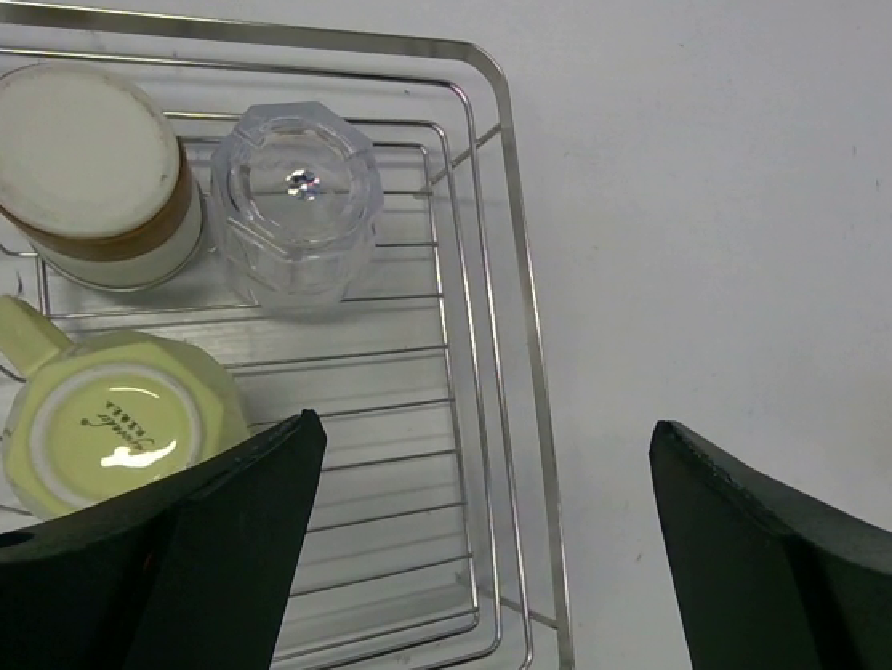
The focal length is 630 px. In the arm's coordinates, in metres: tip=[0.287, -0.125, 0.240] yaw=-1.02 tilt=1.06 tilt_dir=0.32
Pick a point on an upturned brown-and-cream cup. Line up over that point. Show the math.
Upturned brown-and-cream cup: at (96, 178)
Where the gripper would land: (351, 436)
Gap right in the picture ≈ -0.112 m
Gap up in the picture ≈ 0.090 m
Picture right, in the arm's axes = (cos(yaw), sin(yaw)) = (cos(-1.02), sin(-1.02)) = (0.523, -0.852)
Picture up, in the arm's axes = (-sin(yaw), cos(yaw)) = (0.852, 0.523)
Move = gap right × picture right + gap up × picture up = -0.112 × (0.523, -0.852) + 0.090 × (0.852, 0.523) = (0.018, 0.142) m
Target = tip + move = (0.287, -0.125) + (0.018, 0.142) = (0.305, 0.017) m
Distance to move = √(0.018² + 0.142²) = 0.143 m
Lined up before the move (within 0.02 m)? 0.143 ≥ 0.02, so no
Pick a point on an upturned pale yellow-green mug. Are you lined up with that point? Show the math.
Upturned pale yellow-green mug: at (112, 425)
Where the gripper would land: (351, 436)
Gap right in the picture ≈ -0.095 m
Gap up in the picture ≈ 0.001 m
Picture right, in the arm's axes = (cos(yaw), sin(yaw)) = (cos(-1.02), sin(-1.02)) = (0.523, -0.852)
Picture up, in the arm's axes = (-sin(yaw), cos(yaw)) = (0.852, 0.523)
Move = gap right × picture right + gap up × picture up = -0.095 × (0.523, -0.852) + 0.001 × (0.852, 0.523) = (-0.049, 0.081) m
Target = tip + move = (0.287, -0.125) + (-0.049, 0.081) = (0.238, -0.044) m
Distance to move = √((-0.049)² + 0.081²) = 0.095 m
Lined up (within 0.02 m)? 0.095 ≥ 0.02, so no
